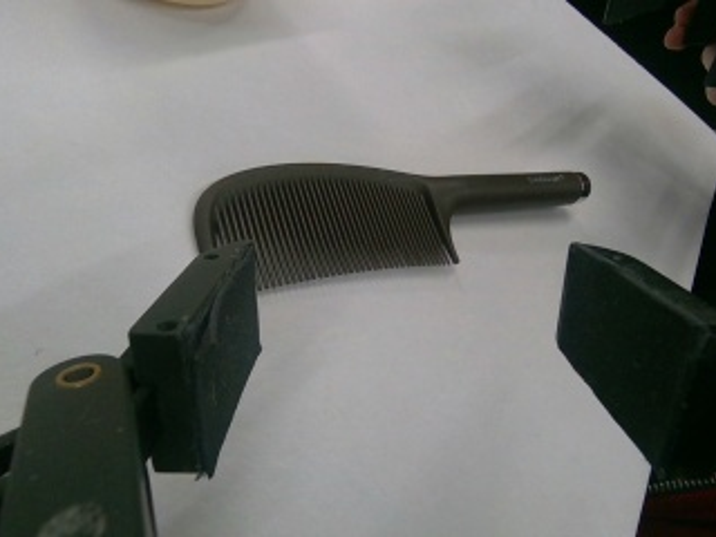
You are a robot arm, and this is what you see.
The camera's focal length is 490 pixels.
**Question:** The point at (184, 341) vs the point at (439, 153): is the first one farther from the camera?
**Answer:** Nope

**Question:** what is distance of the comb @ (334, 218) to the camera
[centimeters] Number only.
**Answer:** 19.4

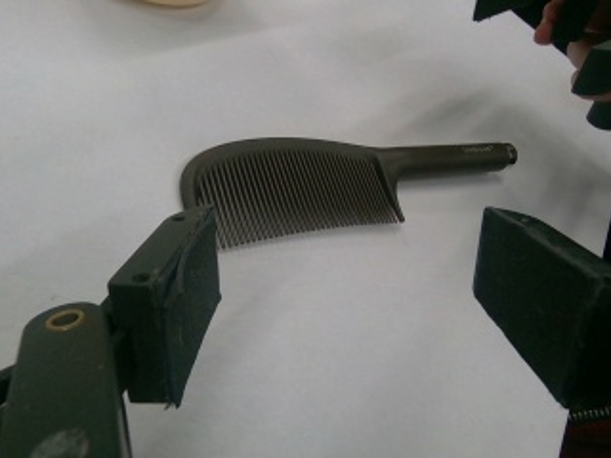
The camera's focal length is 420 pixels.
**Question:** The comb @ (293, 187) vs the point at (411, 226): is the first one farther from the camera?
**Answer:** Nope

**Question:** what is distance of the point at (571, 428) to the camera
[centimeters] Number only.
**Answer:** 20.1

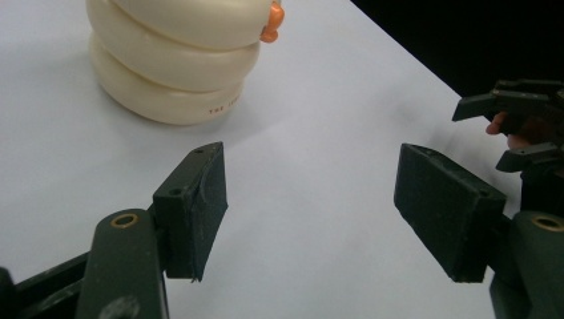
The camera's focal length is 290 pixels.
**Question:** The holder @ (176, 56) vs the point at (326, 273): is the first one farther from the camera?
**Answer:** Nope

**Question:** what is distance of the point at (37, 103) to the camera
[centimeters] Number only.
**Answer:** 16.7

